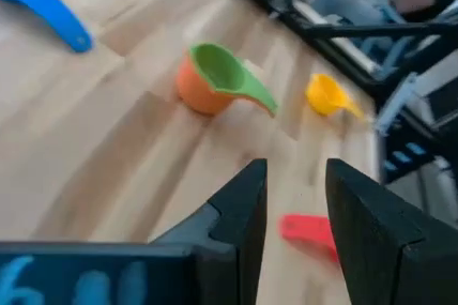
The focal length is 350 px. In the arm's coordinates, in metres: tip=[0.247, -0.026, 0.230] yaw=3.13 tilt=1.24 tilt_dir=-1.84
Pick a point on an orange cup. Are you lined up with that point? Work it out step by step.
Orange cup: at (199, 90)
Spot straight below the gripper: below the image
Error right in the image ≈ 0.030 m
Error up in the image ≈ 0.258 m
Image right, in the arm's axes = (cos(yaw), sin(yaw)) = (cos(3.13), sin(3.13)) = (-1.000, 0.012)
Image up, in the arm's axes = (-sin(yaw), cos(yaw)) = (-0.012, -1.000)
Move = error right × image right + error up × image up = 0.030 × (-1.000, 0.012) + 0.258 × (-0.012, -1.000) = (-0.033, -0.258) m
Goal = tip + move = (0.247, -0.026) + (-0.033, -0.258) = (0.214, -0.284) m
Distance to move = √((-0.033)² + (-0.258)²) = 0.260 m
Lined up (within 0.02 m)? 0.260 ≥ 0.02, so no
